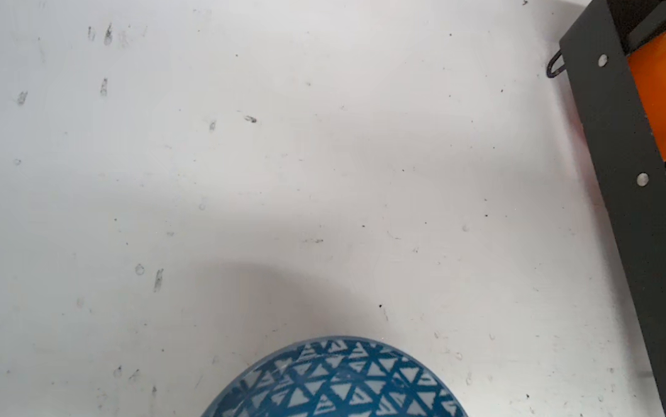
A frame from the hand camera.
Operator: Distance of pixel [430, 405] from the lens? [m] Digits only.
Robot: 0.159
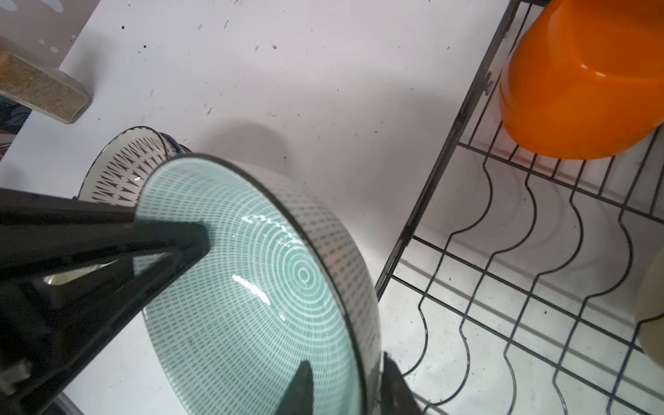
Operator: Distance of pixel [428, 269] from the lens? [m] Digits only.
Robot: 0.245
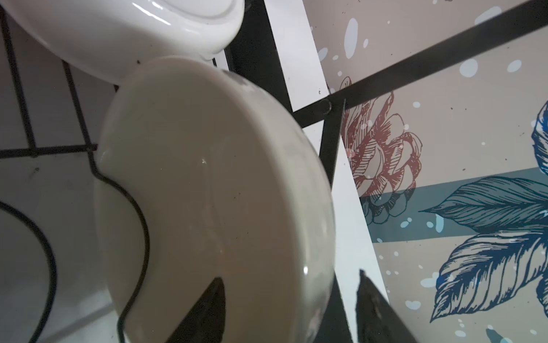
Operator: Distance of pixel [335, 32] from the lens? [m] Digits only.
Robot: 0.446
